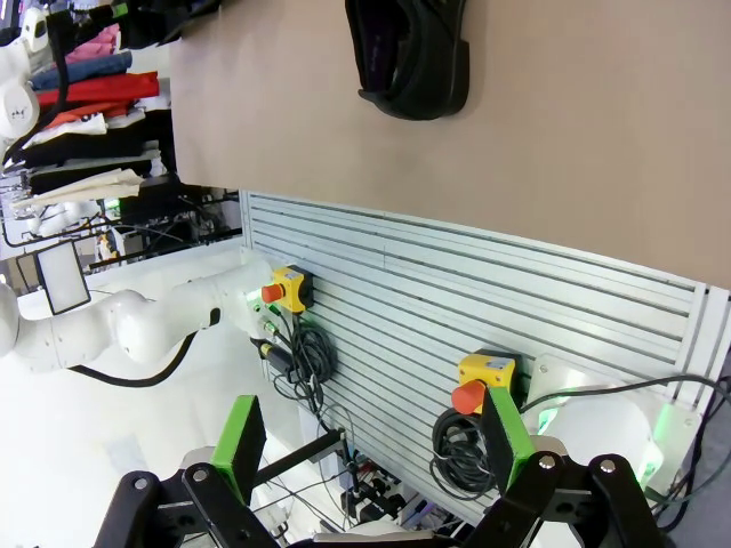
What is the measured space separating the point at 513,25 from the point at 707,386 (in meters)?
0.433

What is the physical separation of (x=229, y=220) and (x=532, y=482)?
10.387 ft

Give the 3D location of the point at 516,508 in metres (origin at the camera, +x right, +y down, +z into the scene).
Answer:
(0.034, 0.051, 0.078)

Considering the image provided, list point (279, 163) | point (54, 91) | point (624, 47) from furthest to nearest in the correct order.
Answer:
point (54, 91) > point (279, 163) > point (624, 47)

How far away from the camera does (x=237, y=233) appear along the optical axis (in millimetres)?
2959

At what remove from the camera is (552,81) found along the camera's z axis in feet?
0.945

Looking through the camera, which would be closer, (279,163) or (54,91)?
(279,163)

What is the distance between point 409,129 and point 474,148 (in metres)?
0.082

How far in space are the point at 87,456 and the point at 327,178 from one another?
120.3cm

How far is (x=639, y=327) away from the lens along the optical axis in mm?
404

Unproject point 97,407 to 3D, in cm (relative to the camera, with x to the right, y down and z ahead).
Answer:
(-85.0, 39.9, 108.7)

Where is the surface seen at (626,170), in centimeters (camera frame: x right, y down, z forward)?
(20.1, -8.5, 26.7)

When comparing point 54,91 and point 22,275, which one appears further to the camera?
point 22,275

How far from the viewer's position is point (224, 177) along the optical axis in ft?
2.512

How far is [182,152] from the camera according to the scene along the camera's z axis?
0.909 m

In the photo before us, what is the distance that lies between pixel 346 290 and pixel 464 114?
1.611ft

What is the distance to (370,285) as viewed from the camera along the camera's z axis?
29.25 inches

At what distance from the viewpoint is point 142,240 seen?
128.23 inches

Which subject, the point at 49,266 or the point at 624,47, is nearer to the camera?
the point at 624,47

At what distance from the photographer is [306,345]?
0.924 meters

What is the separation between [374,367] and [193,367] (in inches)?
31.56

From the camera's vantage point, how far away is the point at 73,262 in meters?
0.943

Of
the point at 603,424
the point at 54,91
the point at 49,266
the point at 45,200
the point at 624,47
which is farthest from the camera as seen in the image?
the point at 45,200
